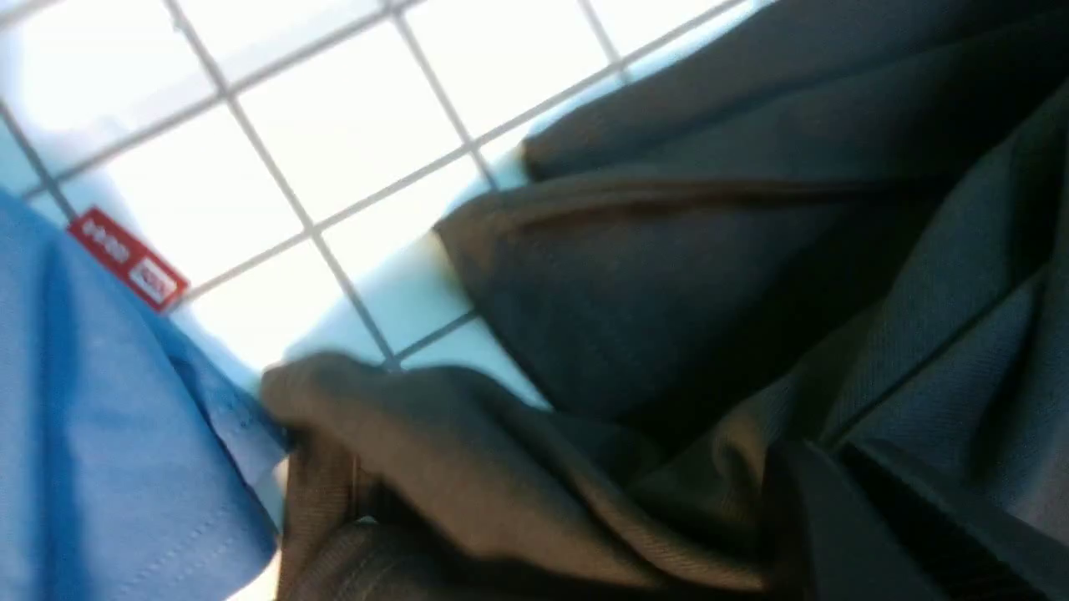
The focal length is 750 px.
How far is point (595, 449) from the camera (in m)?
0.188
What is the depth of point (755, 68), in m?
0.205
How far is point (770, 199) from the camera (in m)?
0.204
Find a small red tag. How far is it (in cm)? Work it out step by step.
Location: (129, 258)
Endpoints: (77, 215), (178, 301)
Apparent span = sqrt((178 - 77)^2 + (301 - 215)^2) = 133 px
Real span ≈ 3.0 cm
Distance = focal length * real span / apparent span = 750 * 3.0 / 133 = 16.9 cm
